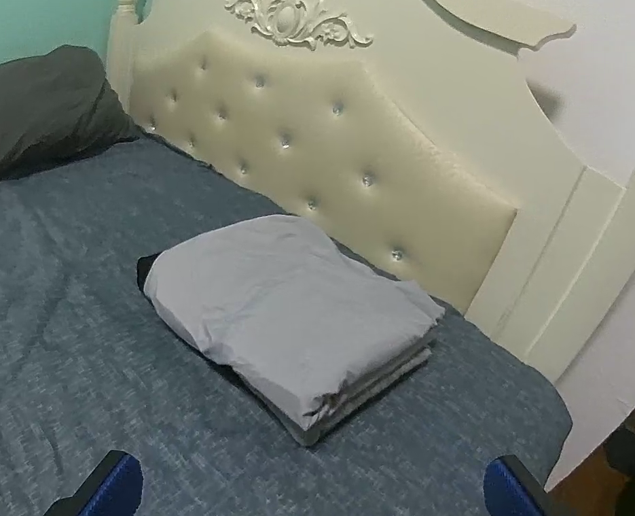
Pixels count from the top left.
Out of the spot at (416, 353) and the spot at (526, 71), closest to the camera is the spot at (416, 353).
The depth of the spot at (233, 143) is 911 mm.
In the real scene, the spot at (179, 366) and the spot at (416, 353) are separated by 297 mm, point to point.
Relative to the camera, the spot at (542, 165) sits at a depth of 553 mm.
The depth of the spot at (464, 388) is 522 mm.
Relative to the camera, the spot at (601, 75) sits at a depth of 525 mm.
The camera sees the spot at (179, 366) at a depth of 484 mm.
